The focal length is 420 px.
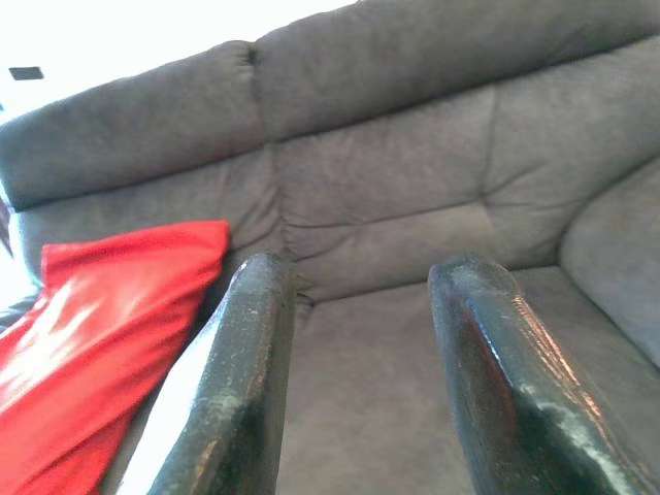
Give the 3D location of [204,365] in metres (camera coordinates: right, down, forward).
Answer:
(-0.019, 0.018, 0.060)

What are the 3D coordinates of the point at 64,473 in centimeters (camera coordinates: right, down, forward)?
(-31.5, 27.1, 48.5)

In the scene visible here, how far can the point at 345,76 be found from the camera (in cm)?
72.2

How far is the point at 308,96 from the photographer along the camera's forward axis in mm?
755

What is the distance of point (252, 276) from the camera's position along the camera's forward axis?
3.26 inches

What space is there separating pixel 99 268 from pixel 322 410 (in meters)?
0.569

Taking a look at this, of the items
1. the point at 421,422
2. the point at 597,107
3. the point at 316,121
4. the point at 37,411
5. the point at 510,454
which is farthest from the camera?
the point at 316,121

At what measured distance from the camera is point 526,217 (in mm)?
687

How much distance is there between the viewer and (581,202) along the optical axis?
2.187 ft

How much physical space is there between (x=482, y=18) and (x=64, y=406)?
0.820 m

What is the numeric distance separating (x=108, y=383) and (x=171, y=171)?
461 mm

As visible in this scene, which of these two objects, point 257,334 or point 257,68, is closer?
point 257,334

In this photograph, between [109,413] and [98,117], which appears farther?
[98,117]

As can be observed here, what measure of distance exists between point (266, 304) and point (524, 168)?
70.2cm

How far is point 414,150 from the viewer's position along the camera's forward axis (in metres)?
0.724

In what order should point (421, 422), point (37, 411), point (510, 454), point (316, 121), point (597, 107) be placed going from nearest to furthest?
point (510, 454) → point (421, 422) → point (37, 411) → point (597, 107) → point (316, 121)

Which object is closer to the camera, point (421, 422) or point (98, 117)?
point (421, 422)

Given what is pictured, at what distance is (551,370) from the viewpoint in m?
0.058

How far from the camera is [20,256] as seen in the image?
3.134 ft

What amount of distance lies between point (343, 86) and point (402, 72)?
0.103 m

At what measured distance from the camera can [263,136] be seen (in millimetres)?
823

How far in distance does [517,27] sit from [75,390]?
2.741 ft

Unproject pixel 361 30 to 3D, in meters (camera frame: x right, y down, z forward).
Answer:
(0.048, -0.356, 0.698)
